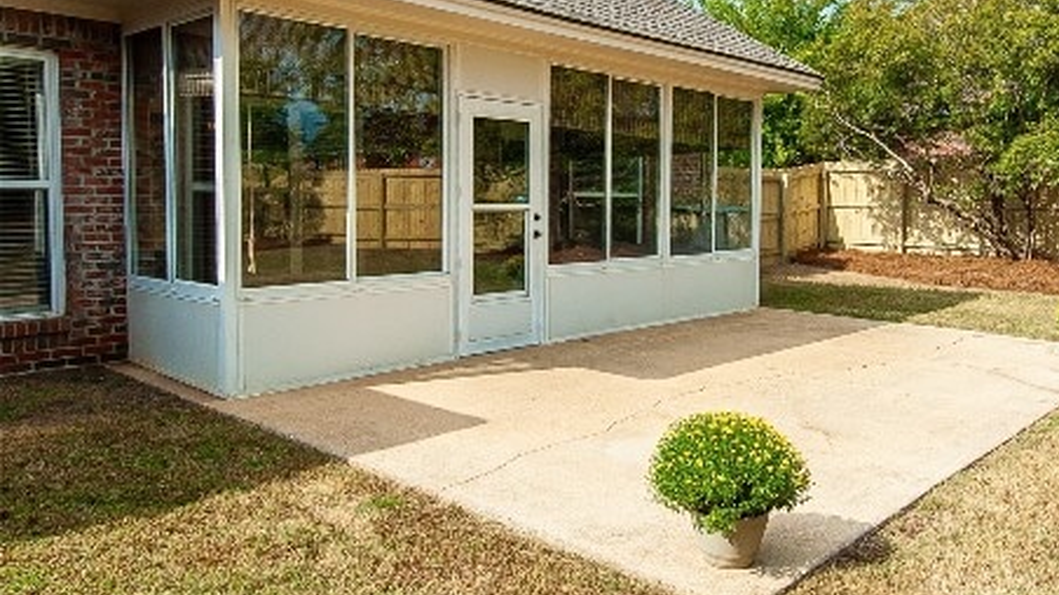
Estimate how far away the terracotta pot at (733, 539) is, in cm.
375.4
